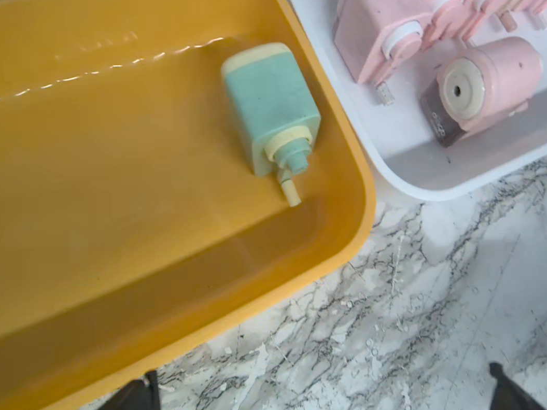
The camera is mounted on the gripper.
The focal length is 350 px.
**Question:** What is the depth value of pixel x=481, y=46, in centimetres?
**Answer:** That's 25.2 cm.

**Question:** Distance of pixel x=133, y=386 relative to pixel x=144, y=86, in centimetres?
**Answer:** Straight line: 27.1 cm.

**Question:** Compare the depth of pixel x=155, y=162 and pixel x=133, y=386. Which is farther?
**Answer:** I'd go with pixel x=155, y=162.

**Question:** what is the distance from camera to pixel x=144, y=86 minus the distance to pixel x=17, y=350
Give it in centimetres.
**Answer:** Looks like 5.2 cm.

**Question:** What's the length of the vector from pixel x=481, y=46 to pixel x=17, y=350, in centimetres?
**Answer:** About 39.4 cm, straight-line.

